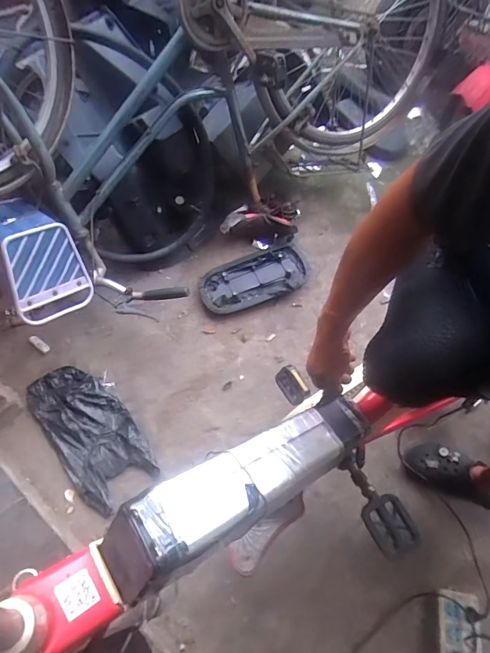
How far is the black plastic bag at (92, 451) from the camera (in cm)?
114.7
